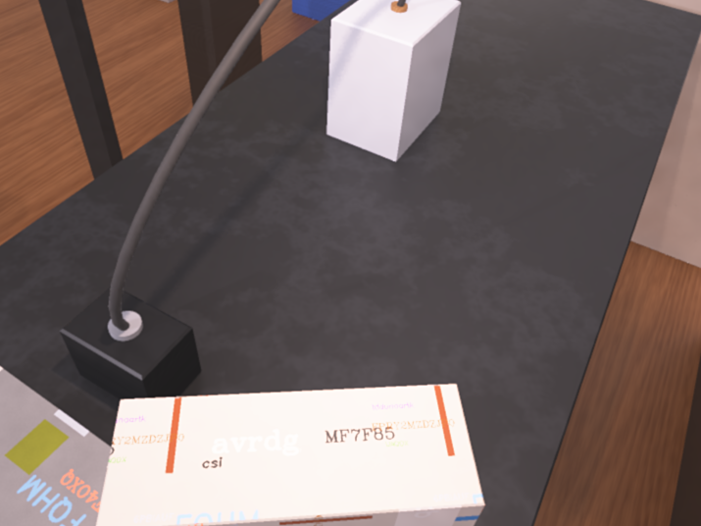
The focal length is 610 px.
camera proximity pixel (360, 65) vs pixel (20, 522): Pixel (20, 522).
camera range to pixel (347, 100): 69 centimeters.
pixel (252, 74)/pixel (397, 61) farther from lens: Pixel (252, 74).
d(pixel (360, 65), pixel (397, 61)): 5 centimeters.
